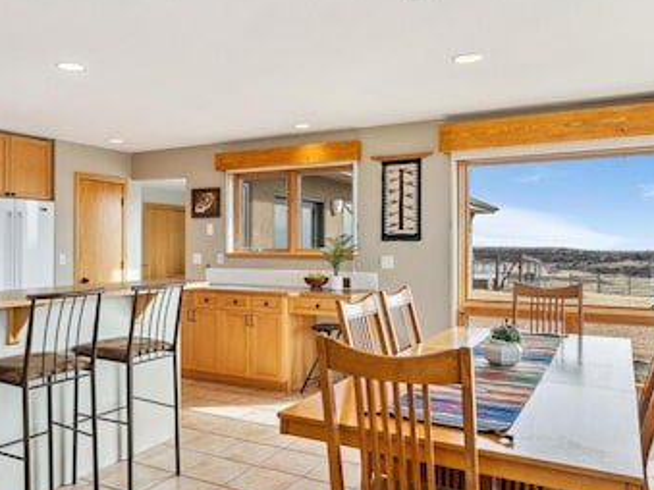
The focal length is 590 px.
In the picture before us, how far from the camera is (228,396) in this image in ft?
16.2

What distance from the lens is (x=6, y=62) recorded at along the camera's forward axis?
3.40 metres

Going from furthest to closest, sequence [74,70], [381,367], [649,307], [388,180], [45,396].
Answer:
[388,180], [649,307], [74,70], [45,396], [381,367]

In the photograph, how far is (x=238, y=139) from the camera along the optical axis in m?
5.87

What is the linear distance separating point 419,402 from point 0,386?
207 cm

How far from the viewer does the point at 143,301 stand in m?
3.28

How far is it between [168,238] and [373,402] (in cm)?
773

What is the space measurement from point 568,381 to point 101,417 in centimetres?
227

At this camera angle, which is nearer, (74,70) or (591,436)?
(591,436)

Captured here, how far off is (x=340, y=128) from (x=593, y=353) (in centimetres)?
311

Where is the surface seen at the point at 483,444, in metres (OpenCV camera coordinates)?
(0.42, 0.54, 1.60)

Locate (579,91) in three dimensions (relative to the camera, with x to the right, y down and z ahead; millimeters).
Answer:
(1712, -1037, 4135)

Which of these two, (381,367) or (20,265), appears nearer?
(381,367)

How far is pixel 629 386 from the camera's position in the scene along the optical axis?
225 cm

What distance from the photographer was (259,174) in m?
5.93

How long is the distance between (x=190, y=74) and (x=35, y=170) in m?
2.71

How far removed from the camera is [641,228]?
439cm

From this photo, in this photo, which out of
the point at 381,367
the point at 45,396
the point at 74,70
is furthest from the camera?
the point at 74,70

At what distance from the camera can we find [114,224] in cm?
643

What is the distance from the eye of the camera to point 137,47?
10.5 feet

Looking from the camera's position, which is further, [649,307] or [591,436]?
[649,307]

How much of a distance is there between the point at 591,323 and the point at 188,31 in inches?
134

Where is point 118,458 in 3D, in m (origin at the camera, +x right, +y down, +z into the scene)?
(-1.23, 1.25, 3.38)
